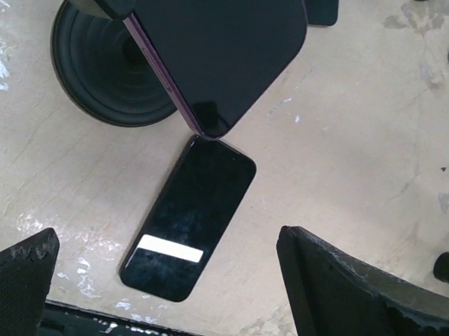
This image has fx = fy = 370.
With respect to the fingers, the phone located at (215, 38) is located on the right.
